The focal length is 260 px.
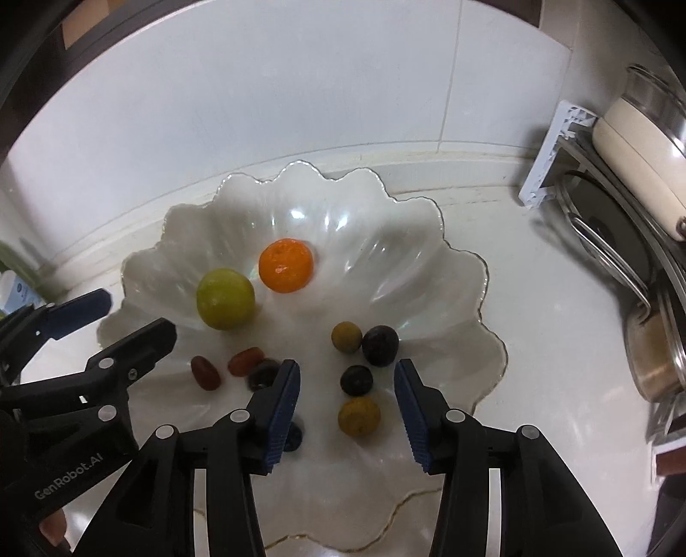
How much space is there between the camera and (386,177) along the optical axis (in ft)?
0.900

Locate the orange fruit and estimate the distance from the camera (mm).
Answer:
(286, 265), 199 mm

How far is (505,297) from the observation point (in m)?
0.225

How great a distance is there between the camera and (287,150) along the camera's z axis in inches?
9.16

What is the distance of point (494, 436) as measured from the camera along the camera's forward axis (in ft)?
0.223

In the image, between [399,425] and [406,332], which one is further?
[406,332]

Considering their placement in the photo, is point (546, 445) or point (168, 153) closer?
point (546, 445)

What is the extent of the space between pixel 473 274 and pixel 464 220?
148mm

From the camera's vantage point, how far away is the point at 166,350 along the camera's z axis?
10.5cm

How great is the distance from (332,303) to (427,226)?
97 mm

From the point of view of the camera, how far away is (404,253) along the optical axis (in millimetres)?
202

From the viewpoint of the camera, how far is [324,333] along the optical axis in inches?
8.00

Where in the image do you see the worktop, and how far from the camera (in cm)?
(557, 325), 20.7 cm

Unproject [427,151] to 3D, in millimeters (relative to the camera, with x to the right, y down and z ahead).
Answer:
(93, -166, 264)

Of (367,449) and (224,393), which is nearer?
(367,449)

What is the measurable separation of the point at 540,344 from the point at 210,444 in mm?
262

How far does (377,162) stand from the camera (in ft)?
0.851

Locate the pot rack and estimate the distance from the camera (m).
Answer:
[548,158], 0.206 m

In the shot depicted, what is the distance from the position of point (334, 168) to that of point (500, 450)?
0.272 meters

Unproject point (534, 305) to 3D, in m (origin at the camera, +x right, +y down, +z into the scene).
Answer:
(0.189, 0.011, 0.219)

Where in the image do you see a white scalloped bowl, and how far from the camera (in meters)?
[385, 274], 0.213 meters
